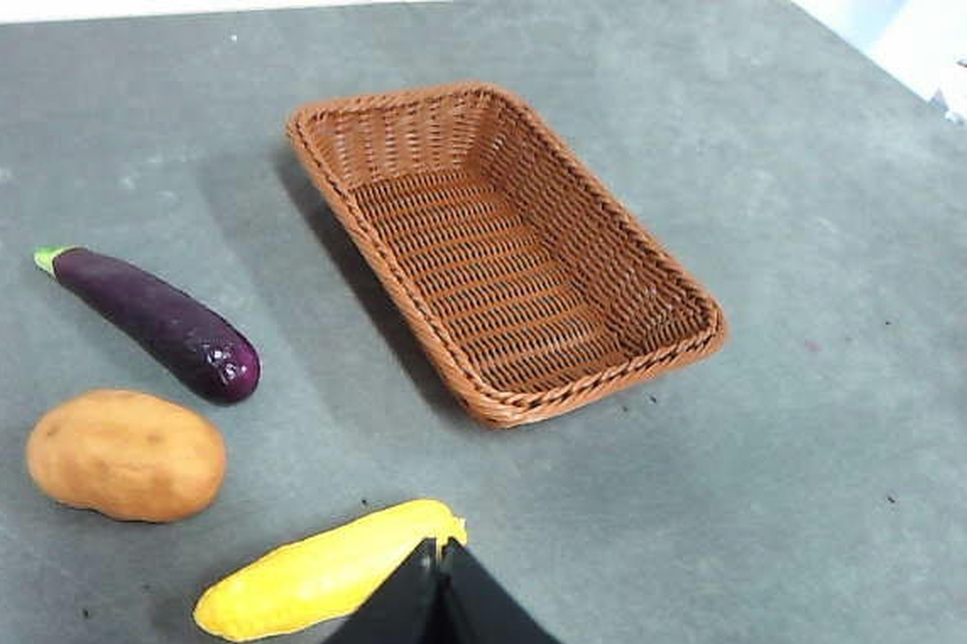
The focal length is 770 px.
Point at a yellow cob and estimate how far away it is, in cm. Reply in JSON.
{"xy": [322, 573], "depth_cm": 35.9}
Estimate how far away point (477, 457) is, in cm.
46.5
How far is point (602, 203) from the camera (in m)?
0.543
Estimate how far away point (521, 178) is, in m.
0.599
